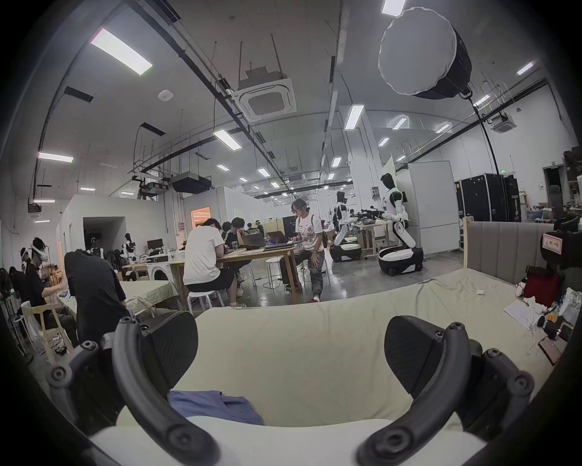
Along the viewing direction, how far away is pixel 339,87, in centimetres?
392 cm.
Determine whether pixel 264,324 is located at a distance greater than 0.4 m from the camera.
yes
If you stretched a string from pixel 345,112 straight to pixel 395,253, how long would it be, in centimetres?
roughly 563 cm
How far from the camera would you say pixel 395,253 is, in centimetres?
I'd estimate 226 cm.
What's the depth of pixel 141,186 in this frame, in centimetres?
492 cm or so.
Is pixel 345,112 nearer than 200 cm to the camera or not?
no
